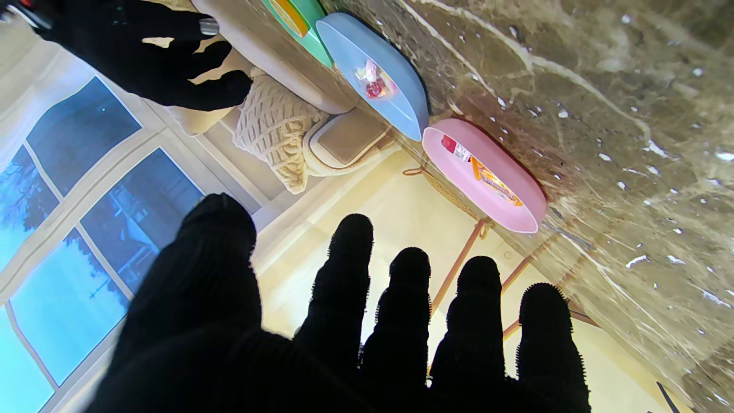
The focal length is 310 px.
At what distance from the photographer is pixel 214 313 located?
61 mm

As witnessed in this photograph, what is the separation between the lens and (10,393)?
0.52 metres

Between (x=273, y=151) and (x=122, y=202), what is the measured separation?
297 mm

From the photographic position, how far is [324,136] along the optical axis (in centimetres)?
61.8

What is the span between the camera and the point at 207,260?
2.58 inches

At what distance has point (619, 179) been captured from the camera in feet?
0.54

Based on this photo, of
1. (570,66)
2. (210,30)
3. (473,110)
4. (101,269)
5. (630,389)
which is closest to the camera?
(570,66)

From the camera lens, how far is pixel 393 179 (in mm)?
628

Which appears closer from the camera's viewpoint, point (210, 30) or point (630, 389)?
point (210, 30)

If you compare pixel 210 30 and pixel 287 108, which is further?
pixel 287 108

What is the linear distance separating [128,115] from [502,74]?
0.74 meters

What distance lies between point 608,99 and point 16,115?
0.99 meters

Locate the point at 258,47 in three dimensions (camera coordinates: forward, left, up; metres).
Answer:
(0.631, 0.227, 0.332)

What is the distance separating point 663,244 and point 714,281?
0.096 feet

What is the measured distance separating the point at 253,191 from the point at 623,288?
1.819ft

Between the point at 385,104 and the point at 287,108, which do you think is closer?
the point at 385,104

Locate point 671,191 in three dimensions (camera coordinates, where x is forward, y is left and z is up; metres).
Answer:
(0.142, -0.138, 0.009)

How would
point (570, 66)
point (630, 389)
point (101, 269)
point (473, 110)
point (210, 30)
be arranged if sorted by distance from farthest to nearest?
point (101, 269) → point (630, 389) → point (210, 30) → point (473, 110) → point (570, 66)

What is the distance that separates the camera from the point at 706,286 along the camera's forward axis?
0.582 feet

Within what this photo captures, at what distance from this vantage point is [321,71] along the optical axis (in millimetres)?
588

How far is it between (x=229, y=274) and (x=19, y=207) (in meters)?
0.84

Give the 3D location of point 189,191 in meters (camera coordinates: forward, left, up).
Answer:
(0.584, 0.340, 0.038)

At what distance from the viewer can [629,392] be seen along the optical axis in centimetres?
47.3
